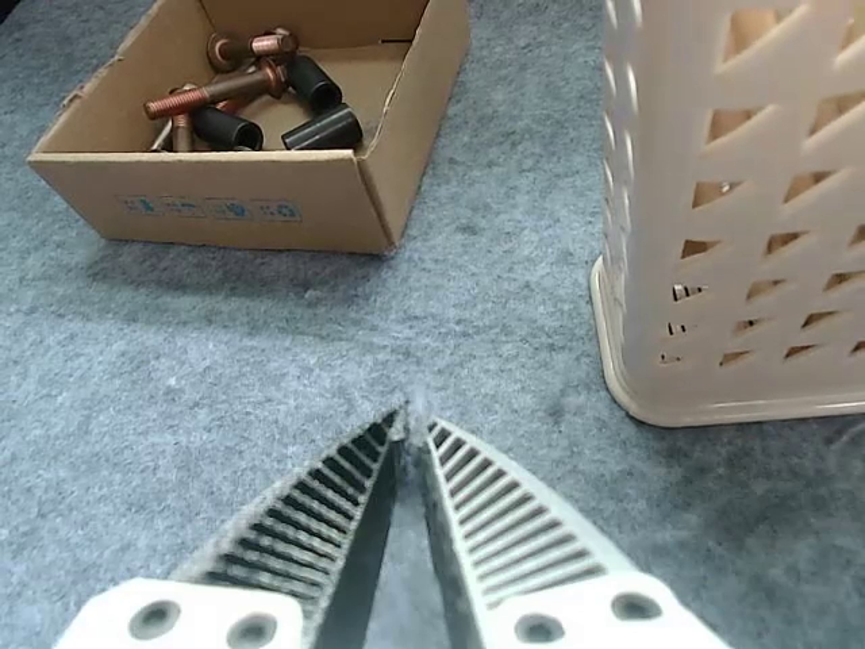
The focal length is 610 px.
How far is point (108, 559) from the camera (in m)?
0.198
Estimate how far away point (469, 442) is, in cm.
11.8
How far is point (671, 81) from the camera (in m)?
0.098
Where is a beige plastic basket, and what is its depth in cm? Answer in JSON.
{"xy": [727, 277], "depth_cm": 13.1}
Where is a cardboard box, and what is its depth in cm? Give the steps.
Pixel: (112, 134)
Edges: (53, 126), (437, 126)
Span in the image = 437 - 53 = 384 px
Physical span ~ 16.4 cm
Depth = focal length * physical span / span in the image = 610 * 16.4 / 384 = 26.1 cm
